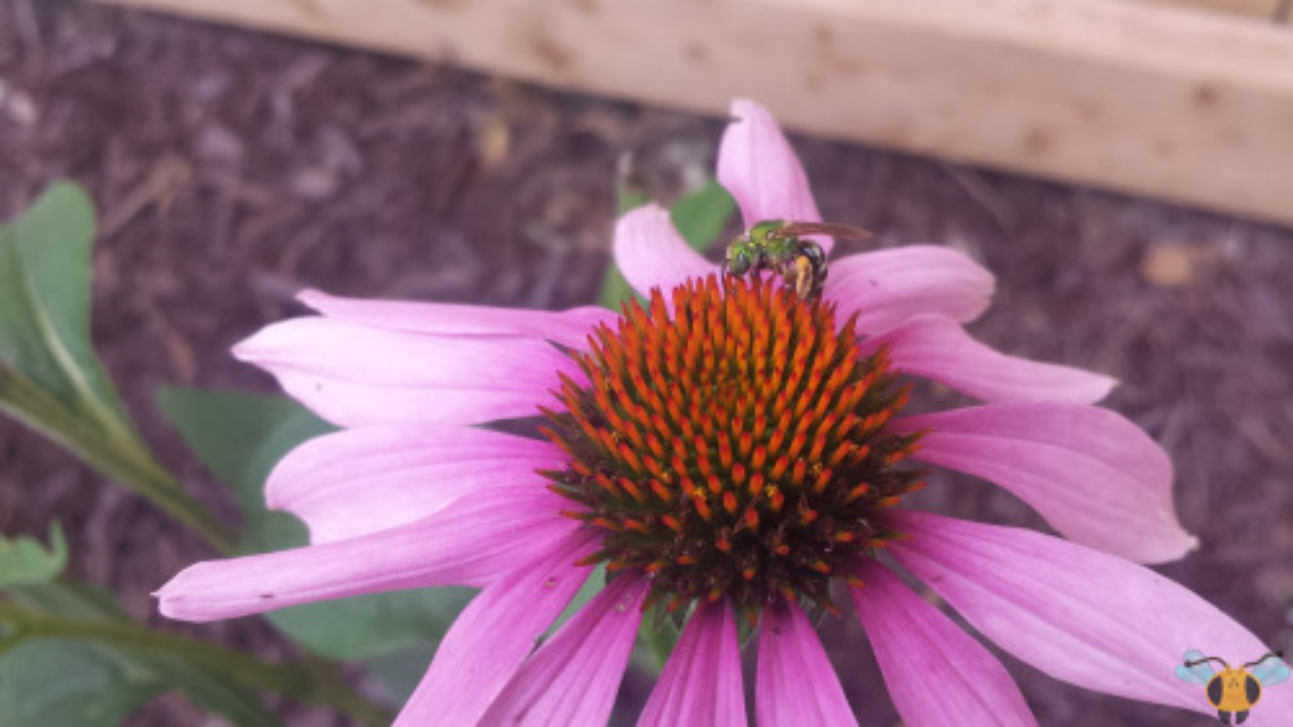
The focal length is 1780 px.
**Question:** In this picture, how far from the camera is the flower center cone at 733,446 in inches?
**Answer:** around 5.8 in

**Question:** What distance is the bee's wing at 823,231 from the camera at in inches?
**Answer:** around 5.7 in

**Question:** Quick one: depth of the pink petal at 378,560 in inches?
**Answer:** around 5.3 in

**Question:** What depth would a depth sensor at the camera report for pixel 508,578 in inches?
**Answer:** around 5.6 in

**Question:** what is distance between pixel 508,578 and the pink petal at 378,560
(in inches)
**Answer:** around 0.5 in

